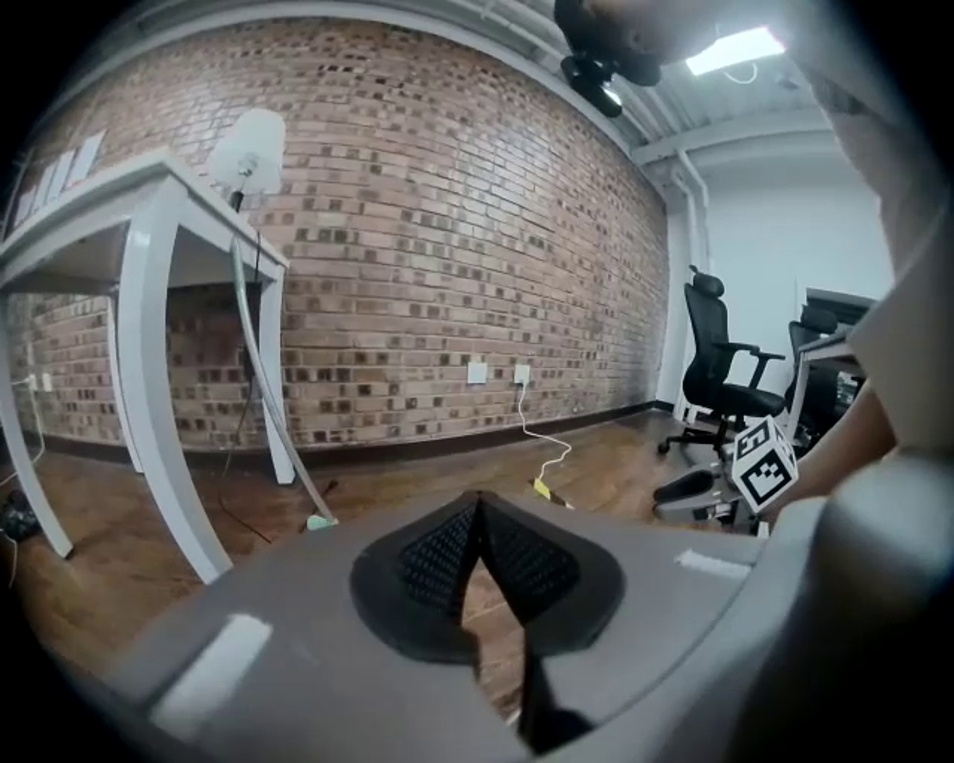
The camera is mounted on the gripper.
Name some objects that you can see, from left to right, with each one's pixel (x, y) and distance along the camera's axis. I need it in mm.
white wall outlet: [477, 371]; 985 mm
white wall outlet: [522, 371]; 1104 mm

